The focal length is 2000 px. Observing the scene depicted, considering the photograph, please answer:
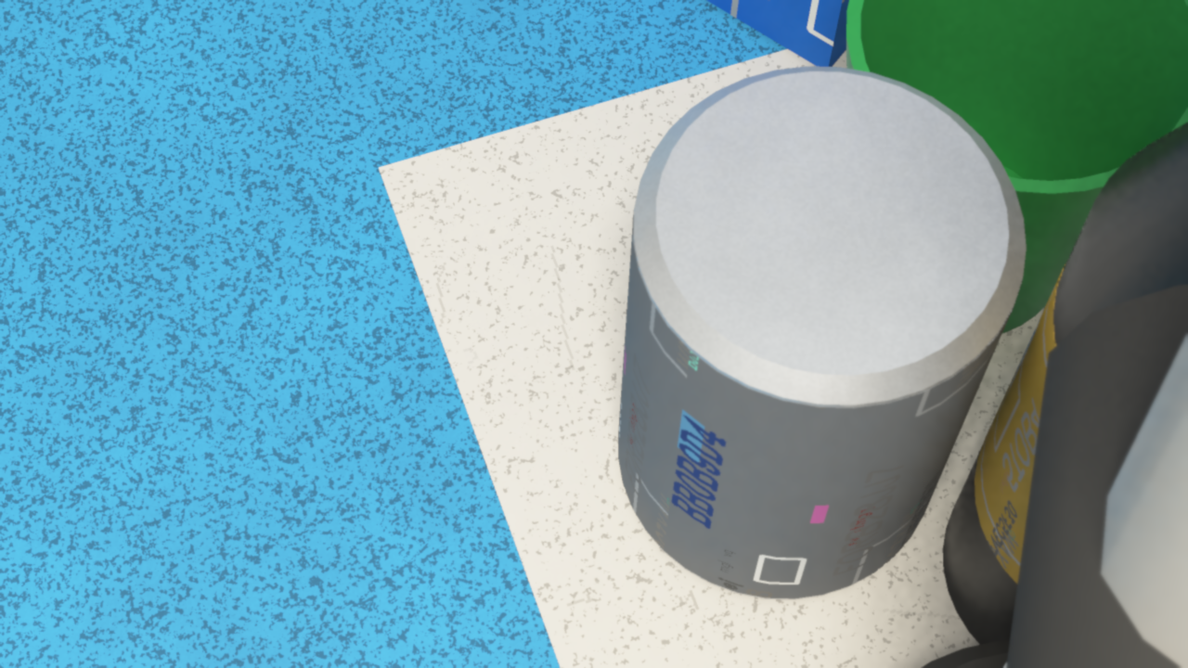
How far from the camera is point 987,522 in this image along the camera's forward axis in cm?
41.6

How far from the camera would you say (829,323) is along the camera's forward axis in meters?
0.364

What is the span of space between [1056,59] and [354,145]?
0.575 feet

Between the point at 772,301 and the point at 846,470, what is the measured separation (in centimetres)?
4.2

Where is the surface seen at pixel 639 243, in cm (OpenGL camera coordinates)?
(0.8, 1.7, -37.4)

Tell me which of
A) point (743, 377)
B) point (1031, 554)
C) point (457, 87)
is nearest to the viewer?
point (1031, 554)

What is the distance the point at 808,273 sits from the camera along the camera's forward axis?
368 mm

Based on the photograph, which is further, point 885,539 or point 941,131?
point 885,539

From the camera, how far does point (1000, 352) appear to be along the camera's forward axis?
48.6 centimetres

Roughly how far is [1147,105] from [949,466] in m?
0.094

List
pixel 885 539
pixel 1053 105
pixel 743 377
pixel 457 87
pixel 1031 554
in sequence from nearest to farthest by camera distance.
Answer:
pixel 1031 554 < pixel 743 377 < pixel 885 539 < pixel 1053 105 < pixel 457 87

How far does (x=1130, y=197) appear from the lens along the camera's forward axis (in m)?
0.329

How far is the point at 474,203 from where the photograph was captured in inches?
19.77

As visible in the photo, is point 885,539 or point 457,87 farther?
point 457,87

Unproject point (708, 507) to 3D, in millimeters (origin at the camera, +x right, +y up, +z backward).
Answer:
(24, -36, -417)

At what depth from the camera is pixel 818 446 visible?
377 millimetres

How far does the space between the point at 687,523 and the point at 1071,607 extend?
0.174 metres

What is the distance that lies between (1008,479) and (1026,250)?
0.199 ft

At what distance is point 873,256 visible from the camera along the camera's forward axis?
37.0 centimetres

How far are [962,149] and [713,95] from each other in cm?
4.9

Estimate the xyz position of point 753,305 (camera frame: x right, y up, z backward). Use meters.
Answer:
(0.029, 0.005, -0.365)

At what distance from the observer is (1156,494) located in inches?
9.23
